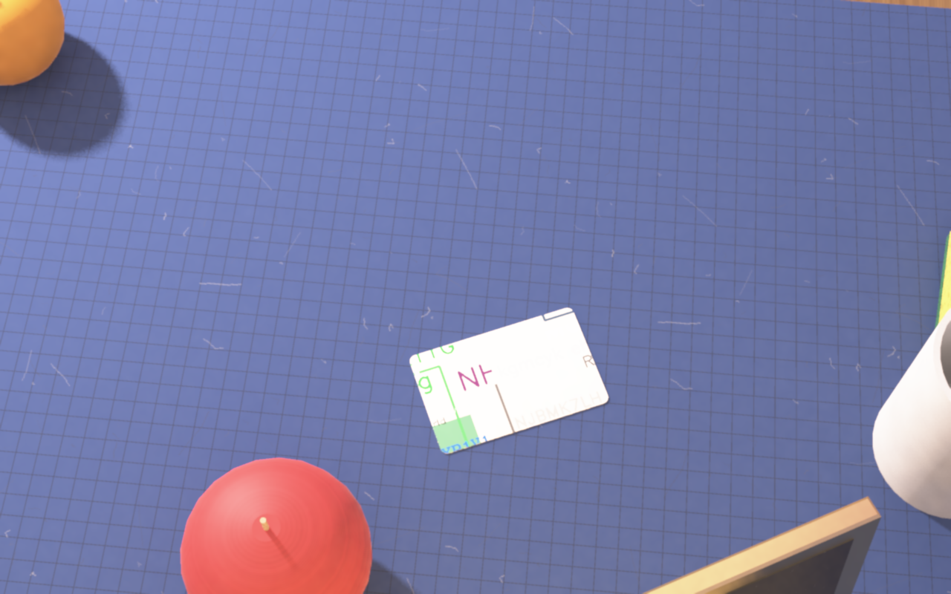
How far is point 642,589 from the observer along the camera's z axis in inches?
26.84

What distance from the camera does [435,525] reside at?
69.5 cm

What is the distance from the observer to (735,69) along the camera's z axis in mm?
808

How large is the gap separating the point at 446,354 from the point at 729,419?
14.2cm

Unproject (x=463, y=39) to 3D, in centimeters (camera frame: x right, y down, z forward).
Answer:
(-0.6, -14.2, 81.6)

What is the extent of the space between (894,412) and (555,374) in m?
0.162

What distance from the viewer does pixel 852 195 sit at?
77.3 cm

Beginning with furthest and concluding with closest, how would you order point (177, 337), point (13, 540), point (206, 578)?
1. point (177, 337)
2. point (13, 540)
3. point (206, 578)

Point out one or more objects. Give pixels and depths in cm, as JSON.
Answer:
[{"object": "card", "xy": [507, 380], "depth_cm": 72.6}]

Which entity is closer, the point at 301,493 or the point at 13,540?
the point at 301,493

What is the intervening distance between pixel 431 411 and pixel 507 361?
0.046 meters

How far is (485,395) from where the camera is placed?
0.723 meters

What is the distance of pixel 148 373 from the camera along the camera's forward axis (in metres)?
0.729

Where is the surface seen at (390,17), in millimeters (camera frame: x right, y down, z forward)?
(-47, -156, 823)

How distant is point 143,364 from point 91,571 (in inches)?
4.13

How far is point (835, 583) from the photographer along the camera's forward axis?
510 mm

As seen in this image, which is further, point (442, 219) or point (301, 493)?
point (442, 219)

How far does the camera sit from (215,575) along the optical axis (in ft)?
2.016
